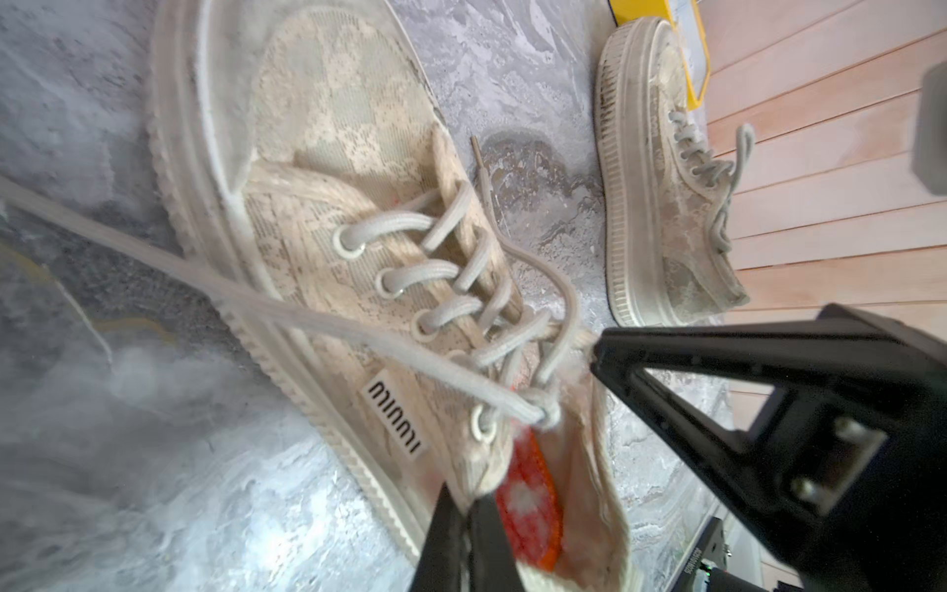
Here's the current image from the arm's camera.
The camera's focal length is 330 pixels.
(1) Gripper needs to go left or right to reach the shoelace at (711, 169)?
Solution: right
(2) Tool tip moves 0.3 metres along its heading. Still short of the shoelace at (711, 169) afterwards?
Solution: No.
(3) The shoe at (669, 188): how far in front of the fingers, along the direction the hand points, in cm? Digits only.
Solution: 19.1
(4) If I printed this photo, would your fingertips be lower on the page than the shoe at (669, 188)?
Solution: Yes.
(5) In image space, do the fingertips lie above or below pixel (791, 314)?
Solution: Below.
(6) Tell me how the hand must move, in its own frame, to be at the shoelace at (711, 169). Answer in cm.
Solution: 18.4 right, 6.0 up, 20.0 forward
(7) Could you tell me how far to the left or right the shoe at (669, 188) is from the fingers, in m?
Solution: 0.150 right
